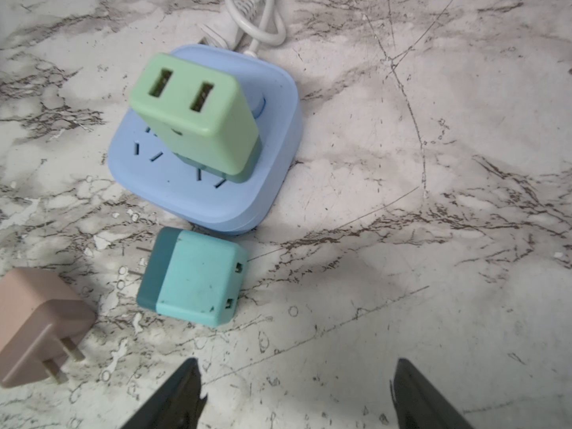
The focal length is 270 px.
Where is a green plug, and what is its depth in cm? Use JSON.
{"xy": [193, 114], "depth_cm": 9.7}
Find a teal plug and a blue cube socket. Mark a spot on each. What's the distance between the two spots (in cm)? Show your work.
Teal plug: at (193, 277), depth ≈ 13.4 cm
Blue cube socket: at (271, 131), depth ≈ 14.6 cm
Difference across the image ≈ 8.2 cm
Depth difference = 14.6 − 13.4 = 1.2 cm
Total distance = √(difference across the image² + depth difference²) = √(8.2² + 1.2²) = 8.3 cm
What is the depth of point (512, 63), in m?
0.17
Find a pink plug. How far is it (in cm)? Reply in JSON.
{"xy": [28, 324], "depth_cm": 13.6}
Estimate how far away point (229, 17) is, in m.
0.19
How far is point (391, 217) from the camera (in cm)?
15.7
